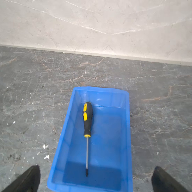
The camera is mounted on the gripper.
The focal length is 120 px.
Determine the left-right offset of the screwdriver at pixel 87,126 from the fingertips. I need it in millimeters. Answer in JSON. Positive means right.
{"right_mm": -19}
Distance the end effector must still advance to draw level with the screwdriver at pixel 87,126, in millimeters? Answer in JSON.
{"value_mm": 157}
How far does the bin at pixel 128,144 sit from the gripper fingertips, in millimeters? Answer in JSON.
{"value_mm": 128}
